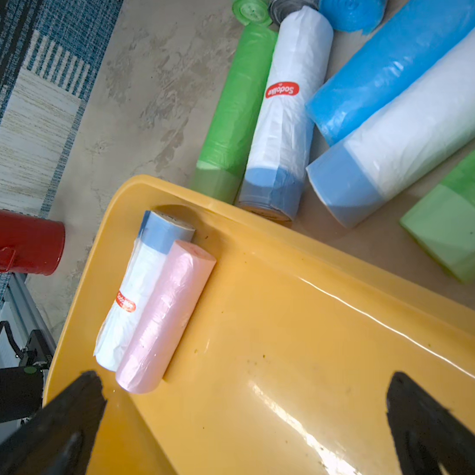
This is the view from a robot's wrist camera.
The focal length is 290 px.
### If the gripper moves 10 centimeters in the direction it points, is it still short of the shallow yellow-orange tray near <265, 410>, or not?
No.

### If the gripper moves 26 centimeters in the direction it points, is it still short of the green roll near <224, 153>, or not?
No.

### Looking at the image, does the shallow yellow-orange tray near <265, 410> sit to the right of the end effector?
Yes.

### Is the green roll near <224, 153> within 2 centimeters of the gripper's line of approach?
No.

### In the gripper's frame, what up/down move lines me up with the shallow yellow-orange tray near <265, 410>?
Down 12.4 centimeters.

